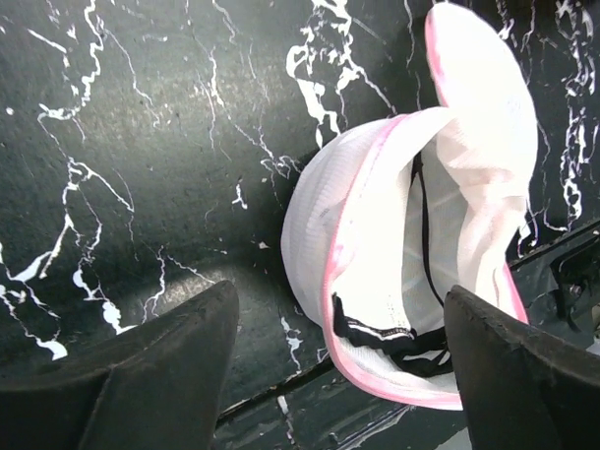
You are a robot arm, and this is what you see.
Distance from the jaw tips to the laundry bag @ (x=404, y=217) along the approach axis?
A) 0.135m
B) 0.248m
A)
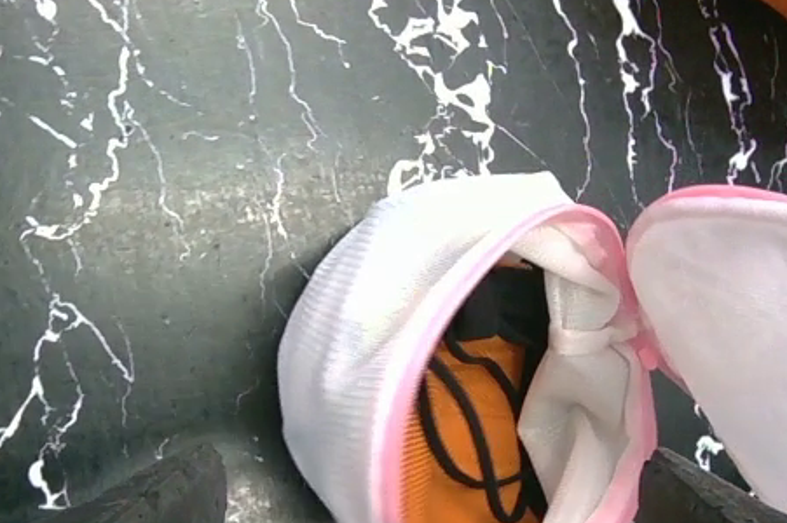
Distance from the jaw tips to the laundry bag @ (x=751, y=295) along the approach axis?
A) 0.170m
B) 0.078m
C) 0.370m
B)
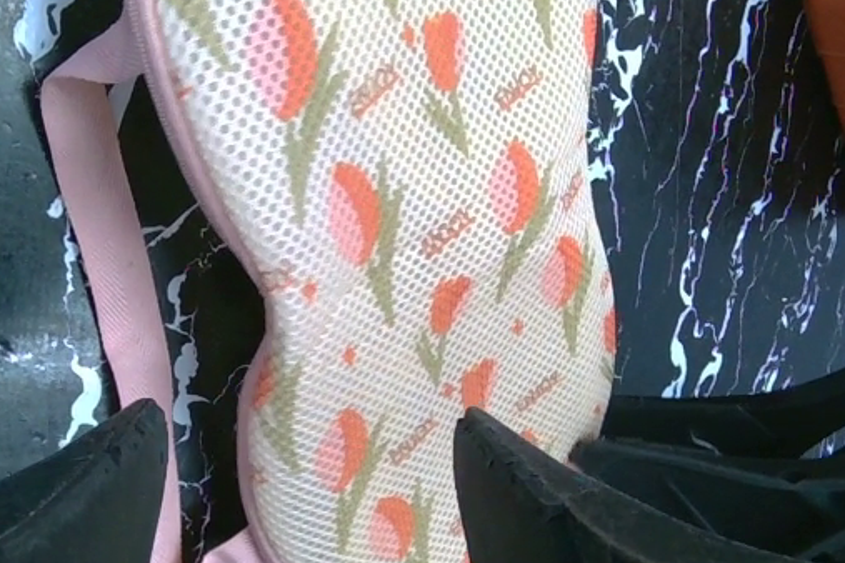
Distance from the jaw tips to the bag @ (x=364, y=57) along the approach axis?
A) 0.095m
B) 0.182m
A)
